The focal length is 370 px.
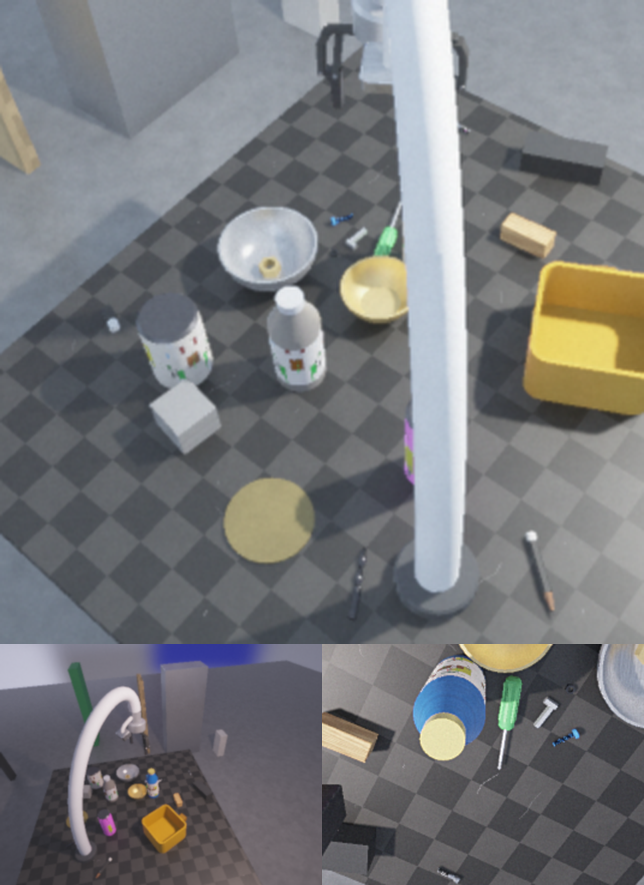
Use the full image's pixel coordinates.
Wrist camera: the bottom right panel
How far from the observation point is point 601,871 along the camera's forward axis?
1.692 ft

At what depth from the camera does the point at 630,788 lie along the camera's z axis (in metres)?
0.458

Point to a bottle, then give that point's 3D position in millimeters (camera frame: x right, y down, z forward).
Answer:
(449, 705), at (-24, -43, 261)

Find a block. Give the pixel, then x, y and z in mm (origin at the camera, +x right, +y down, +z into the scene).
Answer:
(342, 736), at (-152, -30, 398)

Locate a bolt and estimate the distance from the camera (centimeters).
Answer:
[568, 736], 42.0 centimeters

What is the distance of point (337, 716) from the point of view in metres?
0.418

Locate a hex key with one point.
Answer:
(546, 711)

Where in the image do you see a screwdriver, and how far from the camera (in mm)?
(508, 707), 394 mm

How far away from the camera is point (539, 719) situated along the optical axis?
0.413m

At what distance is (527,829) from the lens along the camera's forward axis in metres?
0.485

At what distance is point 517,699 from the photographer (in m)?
0.392
